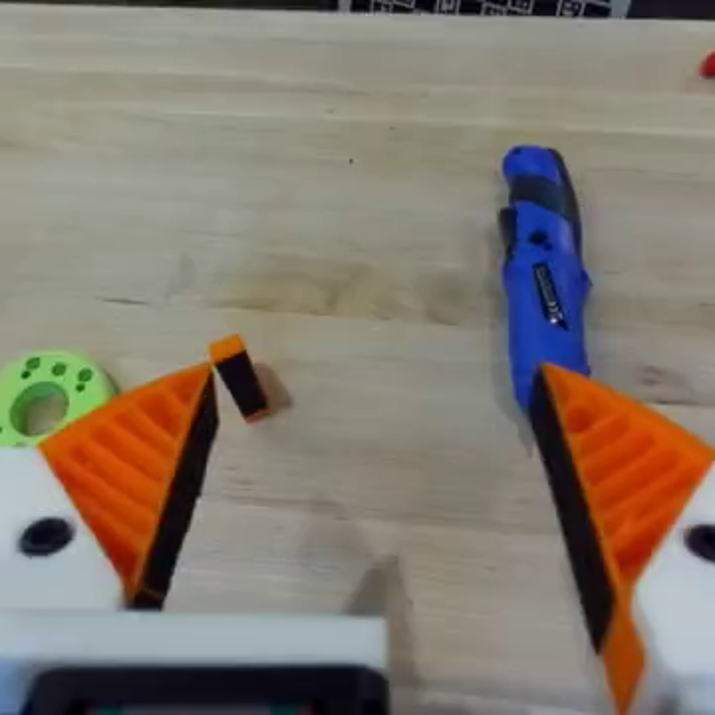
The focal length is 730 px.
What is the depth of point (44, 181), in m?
0.584
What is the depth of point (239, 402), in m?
0.457
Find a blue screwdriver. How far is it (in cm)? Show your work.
Position in the image: (541, 229)
Edges: (503, 280), (586, 273)
Size in the image = √((586 - 503)² + (280 - 273)²) = 83 px
True size ≈ 5.3 cm
Distance from the camera = focal length × true size / size in the image = 730 × 5.3 / 83 = 46.6 cm
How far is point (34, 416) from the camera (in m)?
0.483
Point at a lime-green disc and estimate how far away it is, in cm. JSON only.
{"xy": [52, 370], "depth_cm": 48.3}
